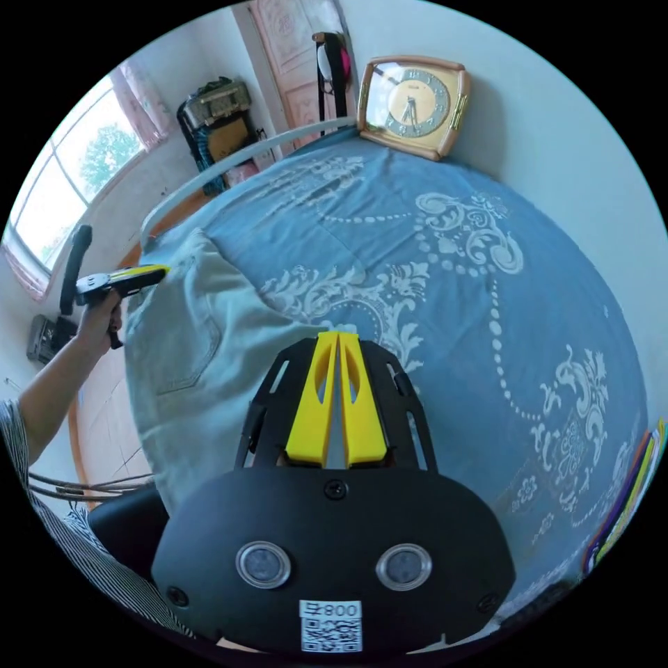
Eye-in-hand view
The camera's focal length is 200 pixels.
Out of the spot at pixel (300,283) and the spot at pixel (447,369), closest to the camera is the spot at pixel (447,369).
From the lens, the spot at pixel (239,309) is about 326 millimeters away.
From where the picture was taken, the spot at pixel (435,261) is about 359 millimeters away.
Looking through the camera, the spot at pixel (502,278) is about 323 millimeters away.
